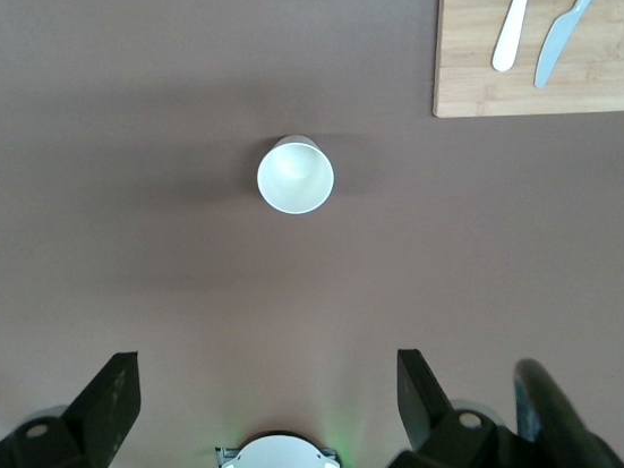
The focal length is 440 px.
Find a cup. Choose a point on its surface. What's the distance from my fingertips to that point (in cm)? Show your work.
Where the fingertips would meet: pixel (268, 357), depth ≈ 16.4 cm
Cup: pixel (296, 176), depth ≈ 48.1 cm
Forward = object depth - fingertip depth = 48.1 - 16.4 = 31.7 cm
Right of the fingertips ≈ 1.0 cm
Down from the fingertips ≈ -8.3 cm
Total distance = √(forward² + right² + down²) = √(31.7² + 1.0² + (-8.3)²) = 32.8 cm
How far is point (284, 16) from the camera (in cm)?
46.7
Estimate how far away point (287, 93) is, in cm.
49.5
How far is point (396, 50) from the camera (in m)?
0.48
